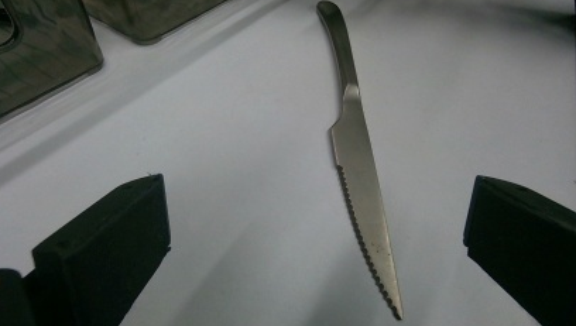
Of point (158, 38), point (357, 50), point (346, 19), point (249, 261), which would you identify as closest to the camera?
point (249, 261)

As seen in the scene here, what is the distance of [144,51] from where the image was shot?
192 millimetres

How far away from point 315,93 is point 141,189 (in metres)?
0.134

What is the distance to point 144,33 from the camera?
0.618ft

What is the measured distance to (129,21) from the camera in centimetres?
18.3

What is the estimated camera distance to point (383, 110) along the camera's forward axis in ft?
0.621

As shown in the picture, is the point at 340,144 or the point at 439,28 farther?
the point at 439,28

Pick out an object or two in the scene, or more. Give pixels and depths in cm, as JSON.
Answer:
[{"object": "knife", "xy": [357, 165], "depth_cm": 15.8}]

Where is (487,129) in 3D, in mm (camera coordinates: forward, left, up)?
(192, -127, 21)

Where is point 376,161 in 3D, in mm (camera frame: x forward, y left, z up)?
(164, -47, 1)

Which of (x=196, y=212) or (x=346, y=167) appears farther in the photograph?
(x=346, y=167)

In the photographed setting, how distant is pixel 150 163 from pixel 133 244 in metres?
0.082

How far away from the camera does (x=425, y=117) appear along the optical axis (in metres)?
0.190

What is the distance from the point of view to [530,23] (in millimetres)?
287

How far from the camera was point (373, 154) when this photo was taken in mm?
167

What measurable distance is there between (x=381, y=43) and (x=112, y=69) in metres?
0.187

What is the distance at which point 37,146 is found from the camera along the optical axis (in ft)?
0.470

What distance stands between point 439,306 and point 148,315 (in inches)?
4.46
